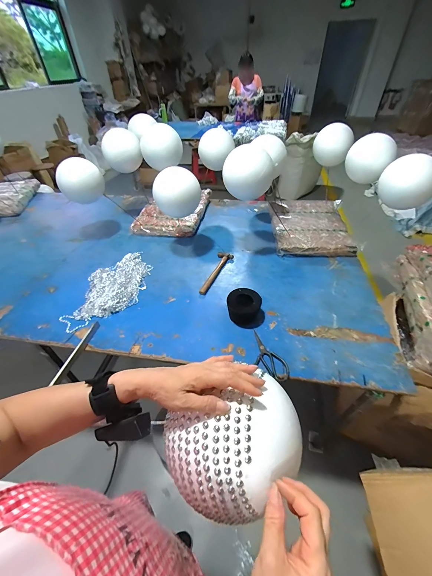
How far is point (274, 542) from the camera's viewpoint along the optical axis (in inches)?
8.61

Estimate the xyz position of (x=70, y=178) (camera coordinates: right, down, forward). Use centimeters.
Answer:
(-68.9, -51.8, 113.2)

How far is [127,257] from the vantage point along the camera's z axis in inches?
45.68

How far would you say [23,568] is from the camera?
0.16 m

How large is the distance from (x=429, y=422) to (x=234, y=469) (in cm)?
87.0

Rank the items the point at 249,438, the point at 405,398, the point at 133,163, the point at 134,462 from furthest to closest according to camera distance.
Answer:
the point at 133,163, the point at 134,462, the point at 405,398, the point at 249,438

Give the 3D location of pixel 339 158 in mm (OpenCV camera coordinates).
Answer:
(687, -720, 1329)

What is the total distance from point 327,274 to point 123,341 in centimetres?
86.1

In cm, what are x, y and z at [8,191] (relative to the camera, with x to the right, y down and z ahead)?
(-163.2, -76.1, 188.5)

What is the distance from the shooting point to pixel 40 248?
1.30 m

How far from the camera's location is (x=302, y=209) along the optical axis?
4.568 ft

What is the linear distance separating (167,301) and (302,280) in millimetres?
565

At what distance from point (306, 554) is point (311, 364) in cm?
55.0

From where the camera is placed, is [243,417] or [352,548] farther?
[352,548]

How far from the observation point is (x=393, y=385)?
0.67m

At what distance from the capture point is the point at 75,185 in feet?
3.83

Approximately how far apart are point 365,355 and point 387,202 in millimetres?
676

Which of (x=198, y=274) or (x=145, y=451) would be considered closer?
(x=198, y=274)

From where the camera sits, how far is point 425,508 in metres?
0.54

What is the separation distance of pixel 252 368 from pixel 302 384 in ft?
3.91

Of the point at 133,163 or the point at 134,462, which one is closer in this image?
the point at 134,462

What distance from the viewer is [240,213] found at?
149.8 cm

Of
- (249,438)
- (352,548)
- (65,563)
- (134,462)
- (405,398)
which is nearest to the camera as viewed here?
(65,563)
